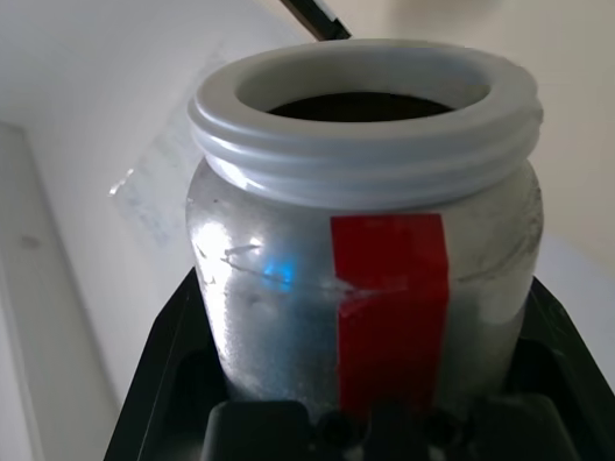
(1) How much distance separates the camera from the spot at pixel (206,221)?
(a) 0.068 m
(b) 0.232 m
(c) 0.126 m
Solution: (a) 0.068 m
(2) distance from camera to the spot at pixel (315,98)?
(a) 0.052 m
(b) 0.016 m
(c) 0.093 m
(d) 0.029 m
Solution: (c) 0.093 m
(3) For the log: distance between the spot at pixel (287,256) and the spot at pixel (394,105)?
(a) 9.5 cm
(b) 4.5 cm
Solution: (b) 4.5 cm
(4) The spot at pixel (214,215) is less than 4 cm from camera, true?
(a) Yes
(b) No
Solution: (b) No
